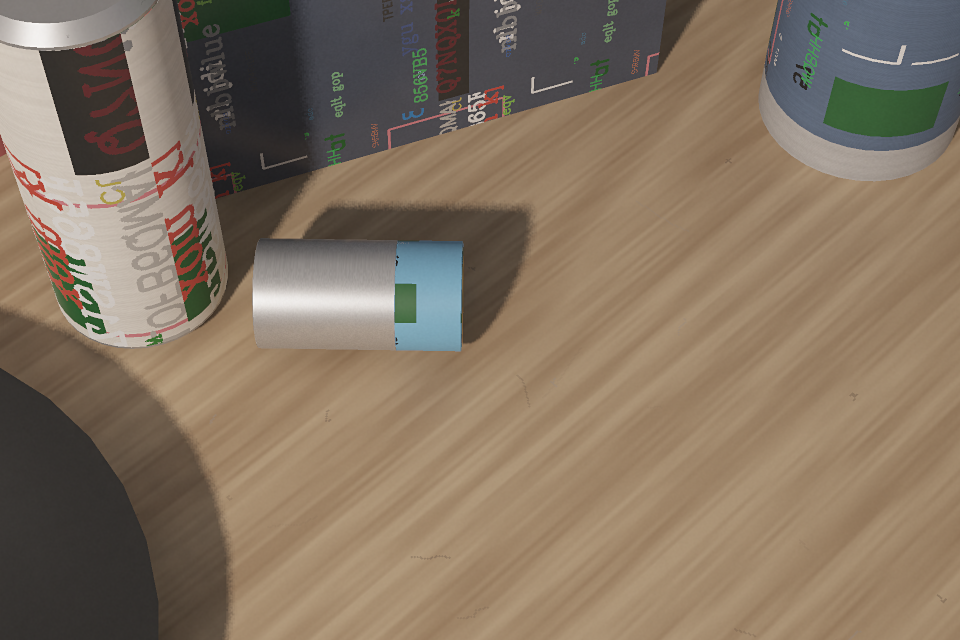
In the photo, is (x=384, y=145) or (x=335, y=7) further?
(x=384, y=145)

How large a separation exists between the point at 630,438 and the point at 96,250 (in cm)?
16.2

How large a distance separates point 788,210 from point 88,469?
0.776 feet

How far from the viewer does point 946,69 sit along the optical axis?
49.8cm

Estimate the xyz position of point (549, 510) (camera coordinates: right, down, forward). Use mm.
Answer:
(20, 54, 463)

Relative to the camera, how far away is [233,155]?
1.693 ft

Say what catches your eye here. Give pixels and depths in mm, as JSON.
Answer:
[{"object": "battery", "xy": [358, 294], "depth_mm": 470}]

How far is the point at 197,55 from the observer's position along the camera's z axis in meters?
0.477

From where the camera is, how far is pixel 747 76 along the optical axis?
564 millimetres

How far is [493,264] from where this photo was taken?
0.515 m

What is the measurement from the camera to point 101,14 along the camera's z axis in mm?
389

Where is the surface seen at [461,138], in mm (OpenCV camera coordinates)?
(-6, -61, 546)

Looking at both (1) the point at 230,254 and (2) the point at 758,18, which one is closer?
(1) the point at 230,254

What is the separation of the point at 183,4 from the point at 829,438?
0.738 ft

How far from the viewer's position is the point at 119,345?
489 millimetres

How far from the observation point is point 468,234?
1.712ft

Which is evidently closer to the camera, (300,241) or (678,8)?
(300,241)

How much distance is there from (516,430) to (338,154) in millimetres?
118
